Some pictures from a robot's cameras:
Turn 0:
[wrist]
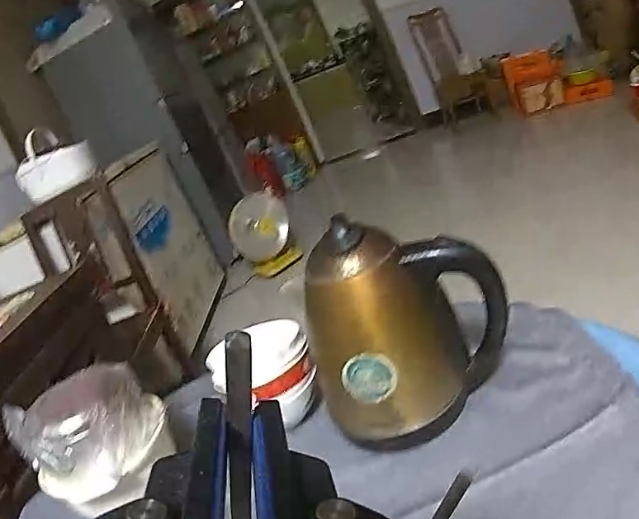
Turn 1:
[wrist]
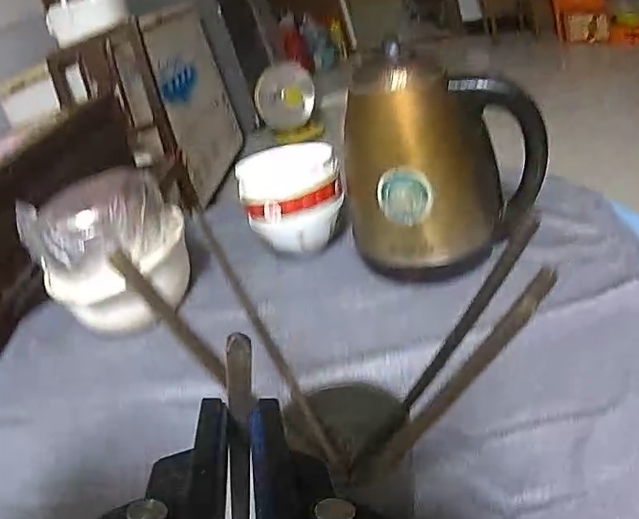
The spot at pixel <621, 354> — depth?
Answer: The camera sees the spot at pixel <621, 354> at a depth of 0.37 m.
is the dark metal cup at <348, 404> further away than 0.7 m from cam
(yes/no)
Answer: No.
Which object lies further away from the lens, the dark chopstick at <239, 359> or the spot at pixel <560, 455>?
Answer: Seen from the camera, of the dark chopstick at <239, 359> and the spot at pixel <560, 455> the further one is the spot at pixel <560, 455>.
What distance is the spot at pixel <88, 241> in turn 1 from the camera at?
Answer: Looking through the camera, the spot at pixel <88, 241> in turn 1 is about 0.49 m away.
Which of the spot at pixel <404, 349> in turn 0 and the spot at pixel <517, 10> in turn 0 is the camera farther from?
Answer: Given the spot at pixel <404, 349> in turn 0 and the spot at pixel <517, 10> in turn 0, the farther one from the lens is the spot at pixel <517, 10> in turn 0.
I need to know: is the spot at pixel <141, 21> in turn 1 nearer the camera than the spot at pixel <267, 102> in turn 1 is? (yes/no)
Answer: Yes.
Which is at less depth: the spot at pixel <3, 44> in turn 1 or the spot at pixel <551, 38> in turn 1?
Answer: Between the spot at pixel <551, 38> in turn 1 and the spot at pixel <3, 44> in turn 1, the nearer to the camera turns out to be the spot at pixel <3, 44> in turn 1.
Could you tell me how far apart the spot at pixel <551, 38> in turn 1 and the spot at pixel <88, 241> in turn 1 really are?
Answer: From the spot at pixel <551, 38> in turn 1 to the spot at pixel <88, 241> in turn 1 it is 4.22 m.
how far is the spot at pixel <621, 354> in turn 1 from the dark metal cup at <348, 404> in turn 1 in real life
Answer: As the crow flies, the dark metal cup at <348, 404> in turn 1 to the spot at pixel <621, 354> in turn 1 is 0.25 m.
